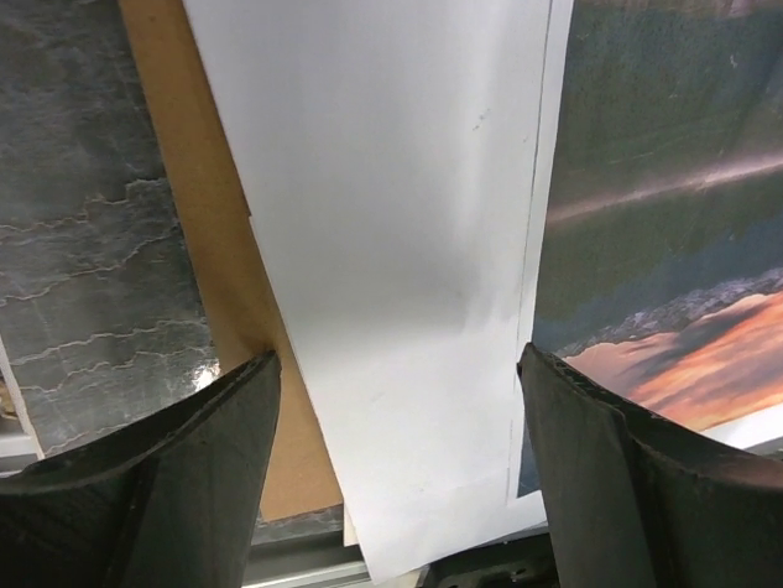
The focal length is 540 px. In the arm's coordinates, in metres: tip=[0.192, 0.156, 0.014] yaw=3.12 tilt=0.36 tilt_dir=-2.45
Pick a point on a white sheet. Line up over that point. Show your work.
White sheet: at (389, 114)
Spot straight below the gripper: (392, 340)
Gap right in the image ≈ -0.001 m
Gap up in the image ≈ 0.068 m
Image right, in the arm's axes = (cos(yaw), sin(yaw)) = (cos(3.12), sin(3.12)) = (-1.000, 0.022)
Image up, in the arm's axes = (-sin(yaw), cos(yaw)) = (-0.022, -1.000)
Move = gap right × image right + gap up × image up = -0.001 × (-1.000, 0.022) + 0.068 × (-0.022, -1.000) = (0.000, -0.068) m
New position = tip + move = (0.192, 0.156) + (0.000, -0.068) = (0.192, 0.088) m
Distance to move = √(0.000² + (-0.068)²) = 0.068 m
Lined up before moving (within 0.02 m)? 0.068 ≥ 0.02, so no
